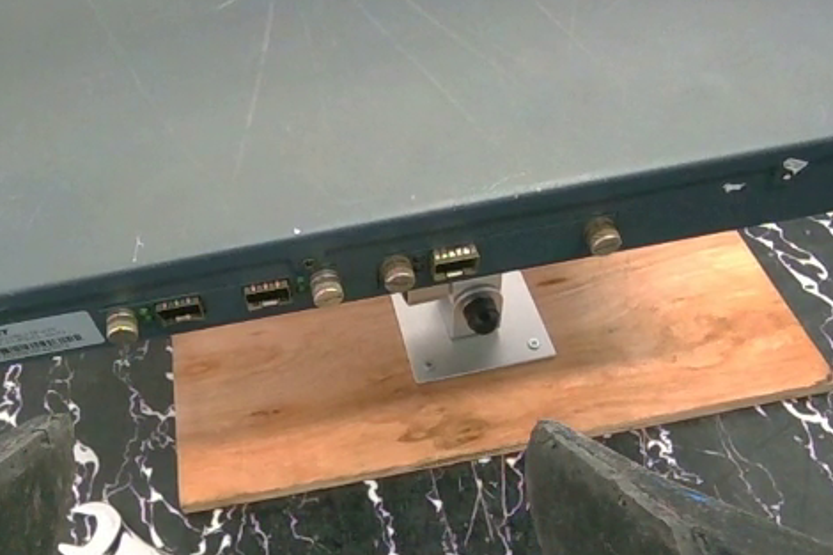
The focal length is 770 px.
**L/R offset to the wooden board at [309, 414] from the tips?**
right 0.3 cm

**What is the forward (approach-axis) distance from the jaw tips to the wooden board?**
22.2 cm

